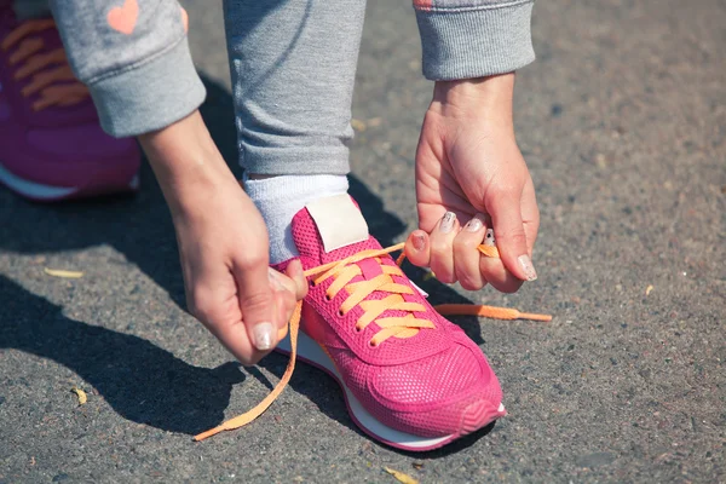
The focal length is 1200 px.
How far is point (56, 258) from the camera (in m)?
1.153
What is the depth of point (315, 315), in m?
0.975
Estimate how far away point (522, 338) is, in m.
1.029
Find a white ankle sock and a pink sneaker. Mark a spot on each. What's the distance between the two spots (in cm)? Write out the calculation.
White ankle sock: pixel (289, 205), depth ≈ 99.1 cm
Pink sneaker: pixel (384, 338), depth ≈ 93.2 cm
Difference in the image plane ≈ 13.0 cm
Depth difference = 99.1 - 93.2 = 5.9 cm
Straight-line distance = sqrt(difference in the image plane^2 + depth difference^2) = sqrt(13.0^2 + 5.9^2) = 14.3 cm
